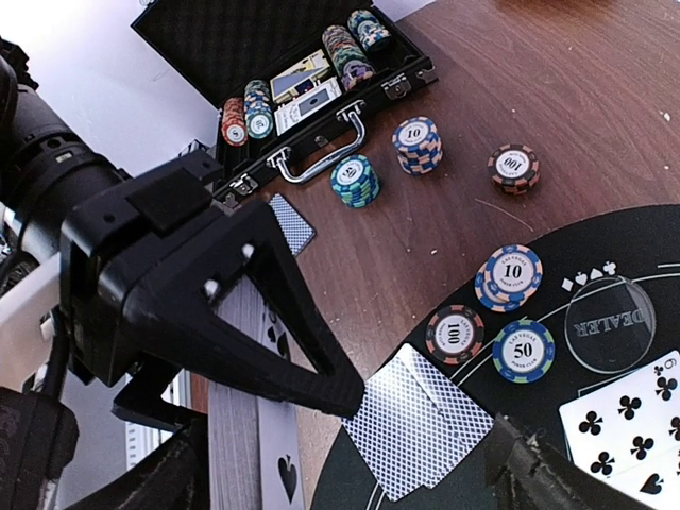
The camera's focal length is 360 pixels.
Prompt: Which is the far one, point column 118, row 206 or point column 136, row 396?
Response: point column 136, row 396

Prompt: For this image, determine the depth of point column 125, row 35. In m, please.
Response: approx. 0.43 m

Prompt: How far is point column 103, row 47 from where the picture was taken? In m, please.
Response: approx. 0.43 m

